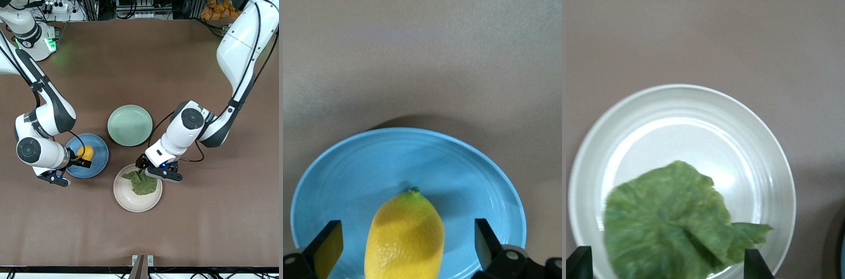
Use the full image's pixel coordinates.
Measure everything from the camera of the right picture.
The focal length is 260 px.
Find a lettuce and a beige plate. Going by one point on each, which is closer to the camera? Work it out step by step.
Lettuce: pixel (665, 230), depth ~ 21.6 cm
Beige plate: pixel (670, 119), depth ~ 24.4 cm
Compare the depths: 21.6 < 24.4
Closer to the camera: lettuce
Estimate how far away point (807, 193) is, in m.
0.279
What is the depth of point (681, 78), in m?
0.267
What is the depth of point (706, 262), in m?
0.215
